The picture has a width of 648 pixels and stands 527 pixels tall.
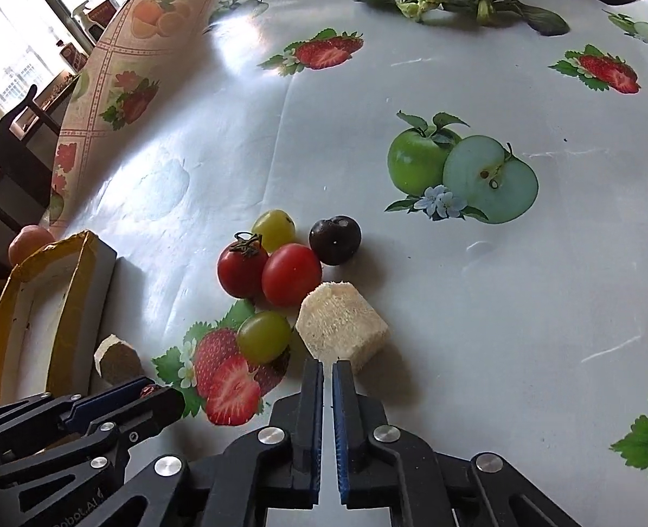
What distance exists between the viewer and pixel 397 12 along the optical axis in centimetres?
25.8

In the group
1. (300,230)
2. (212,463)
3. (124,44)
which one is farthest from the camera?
(124,44)

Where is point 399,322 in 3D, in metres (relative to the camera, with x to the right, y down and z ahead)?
(0.036, 0.027, 0.154)

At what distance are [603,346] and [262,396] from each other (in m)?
0.167

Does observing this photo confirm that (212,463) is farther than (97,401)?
No

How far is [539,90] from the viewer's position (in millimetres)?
182

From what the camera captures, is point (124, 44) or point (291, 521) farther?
point (124, 44)

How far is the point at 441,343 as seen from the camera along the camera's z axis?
141 millimetres

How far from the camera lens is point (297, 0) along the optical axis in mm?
305

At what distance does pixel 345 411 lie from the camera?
0.085 meters

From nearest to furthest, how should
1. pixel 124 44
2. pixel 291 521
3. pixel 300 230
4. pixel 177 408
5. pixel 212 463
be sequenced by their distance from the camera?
pixel 212 463
pixel 291 521
pixel 177 408
pixel 300 230
pixel 124 44

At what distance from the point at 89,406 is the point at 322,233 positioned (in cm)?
15.2

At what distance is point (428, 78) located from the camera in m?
0.213

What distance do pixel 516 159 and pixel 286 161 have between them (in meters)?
0.151

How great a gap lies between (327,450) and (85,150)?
0.451 meters

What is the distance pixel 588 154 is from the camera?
0.152 m

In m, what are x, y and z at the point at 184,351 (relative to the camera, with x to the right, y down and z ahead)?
(-0.085, 0.053, 0.186)

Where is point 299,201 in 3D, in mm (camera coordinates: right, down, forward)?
(-16, -39, 207)

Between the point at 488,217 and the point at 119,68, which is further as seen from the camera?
the point at 119,68

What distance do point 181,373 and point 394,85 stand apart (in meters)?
0.242

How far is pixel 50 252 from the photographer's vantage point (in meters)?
0.256

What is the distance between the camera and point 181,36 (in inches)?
13.77

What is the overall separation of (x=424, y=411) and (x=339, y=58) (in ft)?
0.876
